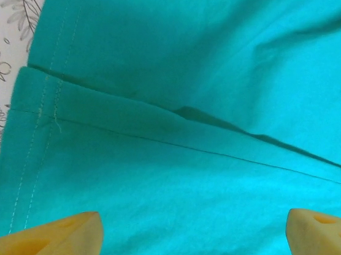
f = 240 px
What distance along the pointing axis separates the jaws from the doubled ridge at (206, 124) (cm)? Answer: roughly 7.6 centimetres
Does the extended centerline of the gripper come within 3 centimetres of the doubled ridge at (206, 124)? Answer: yes
